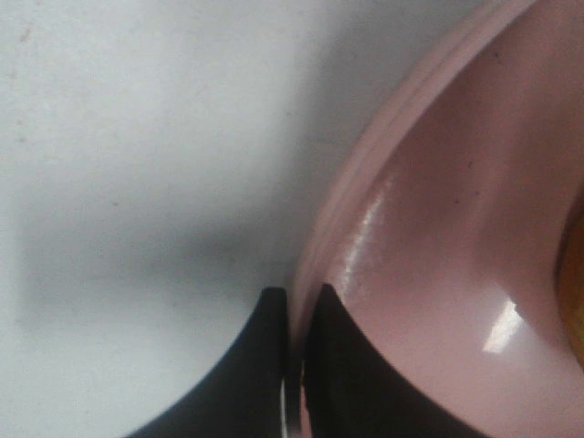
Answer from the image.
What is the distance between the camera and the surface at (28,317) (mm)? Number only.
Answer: 119
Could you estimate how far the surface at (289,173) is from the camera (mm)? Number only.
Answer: 117
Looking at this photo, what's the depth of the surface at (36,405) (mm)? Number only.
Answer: 129
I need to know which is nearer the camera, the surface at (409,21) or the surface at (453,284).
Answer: surface at (409,21)
